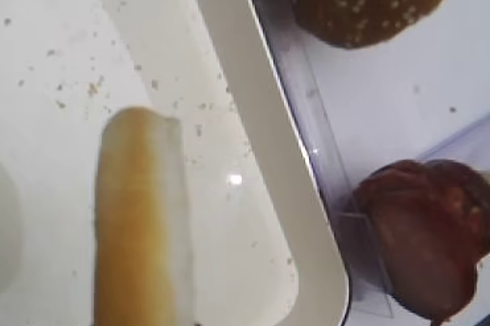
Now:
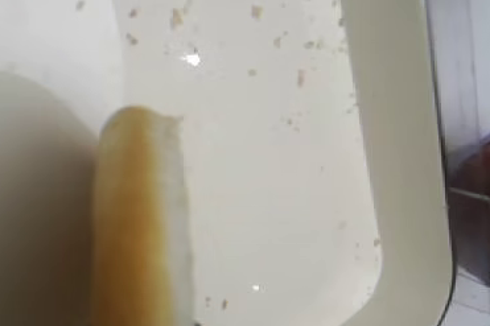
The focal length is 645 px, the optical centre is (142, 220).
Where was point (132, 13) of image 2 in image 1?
[59, 88]
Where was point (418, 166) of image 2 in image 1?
[301, 193]
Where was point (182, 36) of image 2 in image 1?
[98, 101]
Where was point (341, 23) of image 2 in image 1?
[228, 90]
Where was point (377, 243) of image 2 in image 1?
[290, 261]
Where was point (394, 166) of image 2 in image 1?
[286, 195]
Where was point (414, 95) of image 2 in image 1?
[285, 138]
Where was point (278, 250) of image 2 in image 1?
[196, 261]
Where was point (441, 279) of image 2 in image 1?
[340, 285]
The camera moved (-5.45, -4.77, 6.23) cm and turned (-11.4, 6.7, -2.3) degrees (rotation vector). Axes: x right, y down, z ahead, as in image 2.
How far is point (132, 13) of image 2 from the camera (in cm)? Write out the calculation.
Same point in image 1: (59, 88)
Lens distortion: small
Without the rotation = (59, 88) rotated by (11.4, -6.7, 2.3) degrees = (-19, -63)
Parallax in x = -19 - 132 = -151 px
Pixels from centre = -19 - 142 = -161 px
Depth = (focal length · move right - pixels from centre · move ahead) / parallax = (645 · (-5.45) - (-161) · 6.23) / (-151) = (-3515.25 - (-1003.03)) / (-151) = -2512.22 / (-151) = 16.6 cm
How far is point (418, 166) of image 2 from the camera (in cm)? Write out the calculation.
Same point in image 1: (301, 193)
Lens distortion: small
Without the rotation = (301, 193) rotated by (11.4, -6.7, 2.3) degrees = (229, 69)
Parallax in x = 229 - 418 = -189 px
Pixels from centre = 229 - 142 = 87 px
Depth = (focal length · move right - pixels from centre · move ahead) / parallax = (645 · (-5.45) - 87 · 6.23) / (-189) = (-3515.25 - 542.01) / (-189) = -4057.26 / (-189) = 21.5 cm
